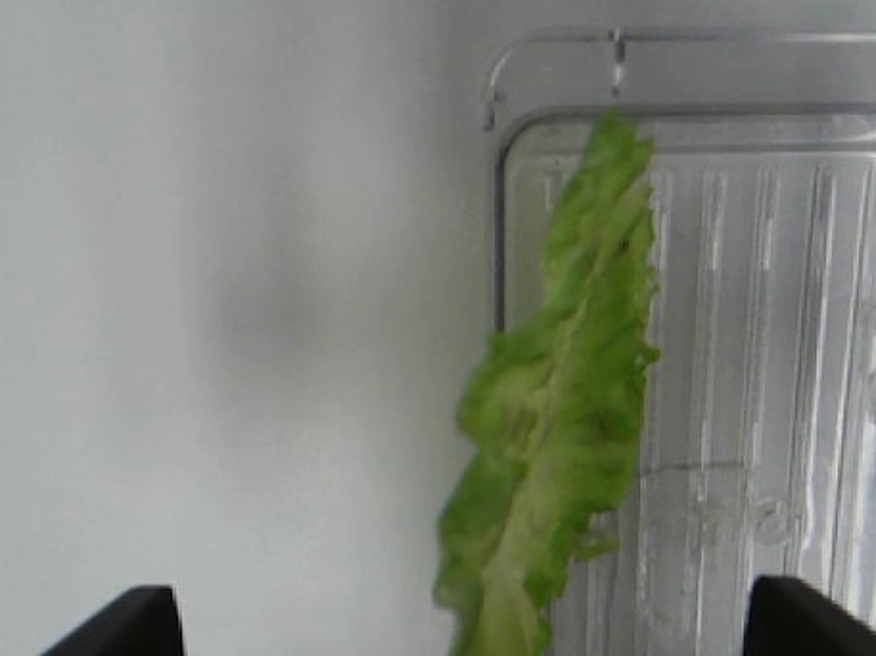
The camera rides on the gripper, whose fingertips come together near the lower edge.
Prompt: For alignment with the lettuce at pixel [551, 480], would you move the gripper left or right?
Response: Right

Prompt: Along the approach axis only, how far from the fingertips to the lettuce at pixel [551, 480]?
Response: About 0.072 m

